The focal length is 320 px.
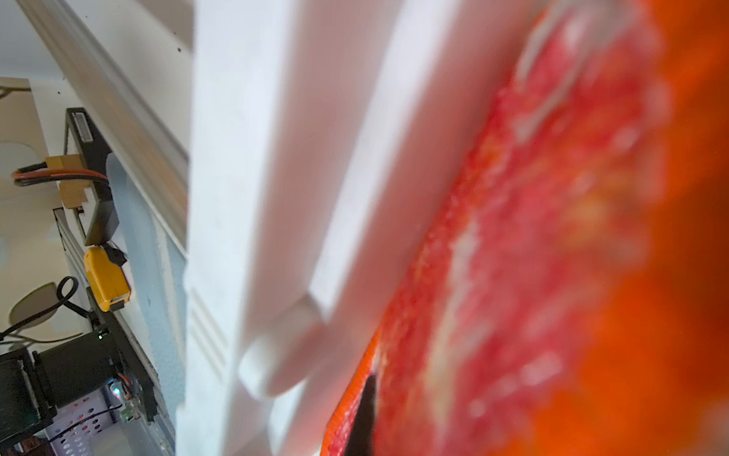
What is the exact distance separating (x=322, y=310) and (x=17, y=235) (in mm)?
781

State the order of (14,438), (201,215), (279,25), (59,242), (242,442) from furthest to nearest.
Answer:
(59,242)
(14,438)
(242,442)
(201,215)
(279,25)

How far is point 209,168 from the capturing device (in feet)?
0.171

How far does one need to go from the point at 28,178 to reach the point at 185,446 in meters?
0.215

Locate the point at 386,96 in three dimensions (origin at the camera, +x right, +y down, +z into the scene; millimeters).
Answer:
(3, -16, 41)

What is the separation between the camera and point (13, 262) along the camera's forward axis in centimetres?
60.6

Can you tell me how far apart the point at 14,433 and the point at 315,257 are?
512 mm

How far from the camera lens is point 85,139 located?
242 millimetres

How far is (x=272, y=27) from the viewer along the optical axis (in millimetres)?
36

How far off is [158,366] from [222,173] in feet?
1.051

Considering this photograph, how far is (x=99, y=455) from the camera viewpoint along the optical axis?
0.717 m

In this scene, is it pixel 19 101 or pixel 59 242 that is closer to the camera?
pixel 19 101

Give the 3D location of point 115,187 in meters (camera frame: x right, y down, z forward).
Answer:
(-0.167, -0.026, 0.229)

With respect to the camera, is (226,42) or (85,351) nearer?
(226,42)

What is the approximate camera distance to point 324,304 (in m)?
0.063

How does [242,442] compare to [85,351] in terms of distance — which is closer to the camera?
[242,442]

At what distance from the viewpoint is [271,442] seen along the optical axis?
0.098 m

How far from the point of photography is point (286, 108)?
0.127 feet

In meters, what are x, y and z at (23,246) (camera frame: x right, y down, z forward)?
(-0.587, 0.028, 0.606)

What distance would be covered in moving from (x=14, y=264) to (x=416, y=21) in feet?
2.749

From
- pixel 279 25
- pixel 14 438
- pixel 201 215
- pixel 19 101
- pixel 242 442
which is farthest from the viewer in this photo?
pixel 19 101

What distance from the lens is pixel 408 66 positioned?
0.039 metres

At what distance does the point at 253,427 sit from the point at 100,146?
0.246 metres
